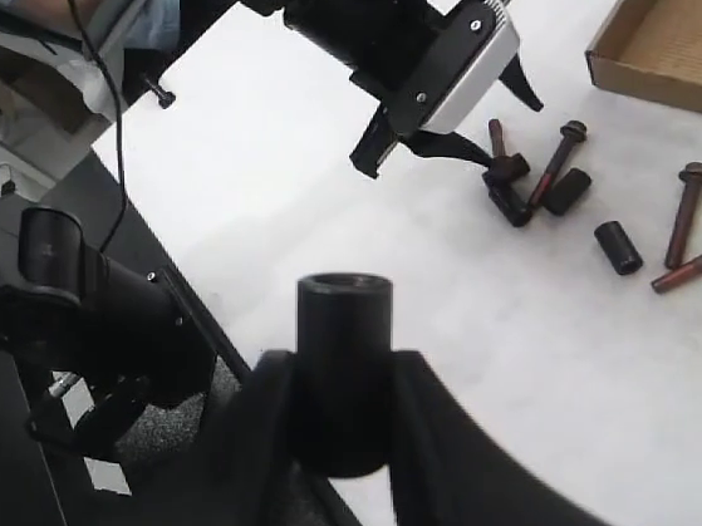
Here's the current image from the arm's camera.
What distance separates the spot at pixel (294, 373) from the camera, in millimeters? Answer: About 110 millimeters.
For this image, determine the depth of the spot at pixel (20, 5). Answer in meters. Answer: It's roughly 1.074 meters from the lens.
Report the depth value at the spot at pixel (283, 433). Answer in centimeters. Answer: I'd say 9.6 centimeters.
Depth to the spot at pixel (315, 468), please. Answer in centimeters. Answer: Close to 11.2 centimeters.
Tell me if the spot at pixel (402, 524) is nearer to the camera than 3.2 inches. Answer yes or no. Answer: no
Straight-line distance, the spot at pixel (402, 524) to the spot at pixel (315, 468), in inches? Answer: Best guess: 0.7 inches.
